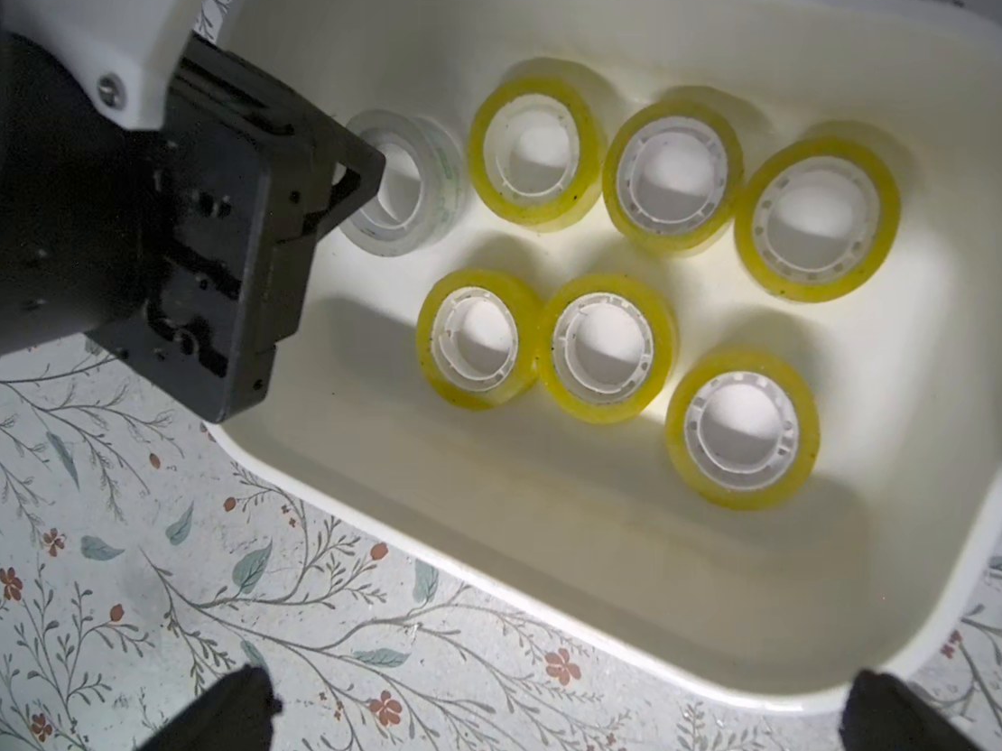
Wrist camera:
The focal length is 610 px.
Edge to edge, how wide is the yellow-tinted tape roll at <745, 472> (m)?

0.048

